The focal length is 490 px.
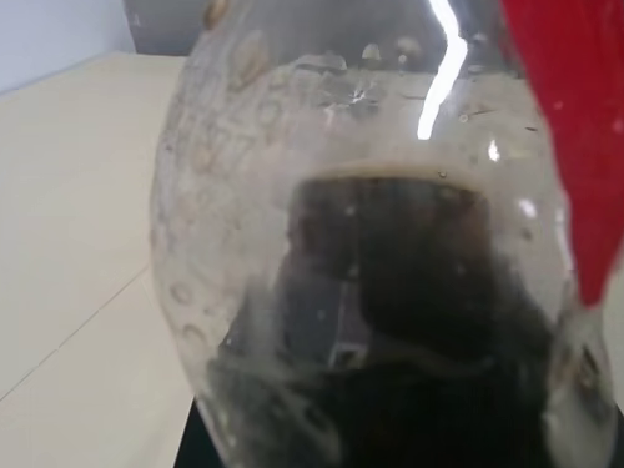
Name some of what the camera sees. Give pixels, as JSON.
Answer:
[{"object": "drink", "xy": [401, 323]}]

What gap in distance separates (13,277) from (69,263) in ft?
0.10

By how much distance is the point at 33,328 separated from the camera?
25.3cm

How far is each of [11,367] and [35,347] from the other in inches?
0.49

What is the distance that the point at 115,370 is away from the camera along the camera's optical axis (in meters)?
0.23

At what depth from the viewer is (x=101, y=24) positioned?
71.8 cm

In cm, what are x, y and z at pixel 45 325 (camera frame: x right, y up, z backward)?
(-13.2, -4.5, -25.4)

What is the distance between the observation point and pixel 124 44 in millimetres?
759

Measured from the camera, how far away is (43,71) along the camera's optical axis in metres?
0.66

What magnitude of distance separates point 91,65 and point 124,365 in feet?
1.97

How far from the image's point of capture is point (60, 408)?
21.0 centimetres

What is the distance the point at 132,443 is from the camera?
0.631 ft

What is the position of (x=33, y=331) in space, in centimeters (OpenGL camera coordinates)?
(-13.7, -4.8, -25.1)

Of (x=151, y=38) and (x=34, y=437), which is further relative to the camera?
(x=151, y=38)

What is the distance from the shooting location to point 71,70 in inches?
26.86

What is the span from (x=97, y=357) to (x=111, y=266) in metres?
0.07

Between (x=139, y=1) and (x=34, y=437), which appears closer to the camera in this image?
(x=34, y=437)
